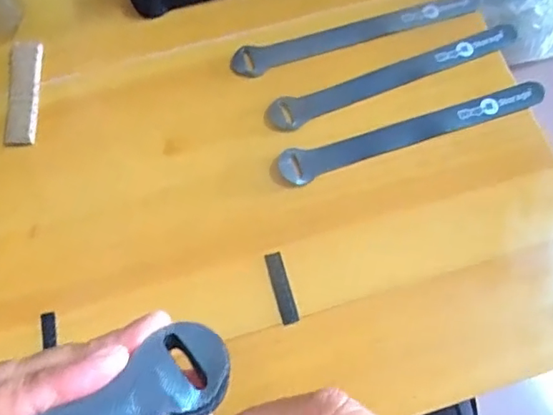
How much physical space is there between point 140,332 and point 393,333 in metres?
0.20

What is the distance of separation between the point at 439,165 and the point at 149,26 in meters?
0.25

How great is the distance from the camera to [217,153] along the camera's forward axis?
38.7 cm

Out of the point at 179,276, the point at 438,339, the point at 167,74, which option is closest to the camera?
the point at 438,339

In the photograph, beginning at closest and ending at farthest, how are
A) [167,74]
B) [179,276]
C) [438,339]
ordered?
1. [438,339]
2. [179,276]
3. [167,74]

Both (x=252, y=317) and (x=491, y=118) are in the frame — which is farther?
(x=491, y=118)

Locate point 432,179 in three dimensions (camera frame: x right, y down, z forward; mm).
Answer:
(107, -19, 364)

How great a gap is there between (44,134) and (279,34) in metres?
0.19

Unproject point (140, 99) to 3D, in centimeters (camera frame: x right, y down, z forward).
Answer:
(-10.1, -8.0, 40.6)

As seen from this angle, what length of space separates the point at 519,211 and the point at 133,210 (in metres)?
0.26

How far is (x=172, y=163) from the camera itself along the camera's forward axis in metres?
0.39

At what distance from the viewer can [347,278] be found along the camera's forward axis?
1.126 feet

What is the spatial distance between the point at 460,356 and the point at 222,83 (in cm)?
25.5

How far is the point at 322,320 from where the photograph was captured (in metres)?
0.33

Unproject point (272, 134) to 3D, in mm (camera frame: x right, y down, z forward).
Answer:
(-3, -53, 388)

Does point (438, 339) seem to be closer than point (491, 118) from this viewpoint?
Yes

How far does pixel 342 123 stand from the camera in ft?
1.27

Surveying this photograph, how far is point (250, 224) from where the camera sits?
1.185 feet

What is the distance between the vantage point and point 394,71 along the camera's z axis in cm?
40.5

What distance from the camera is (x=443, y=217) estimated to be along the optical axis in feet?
1.15

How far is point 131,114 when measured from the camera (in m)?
0.40

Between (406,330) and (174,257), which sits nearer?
(406,330)

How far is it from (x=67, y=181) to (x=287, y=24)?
203 millimetres
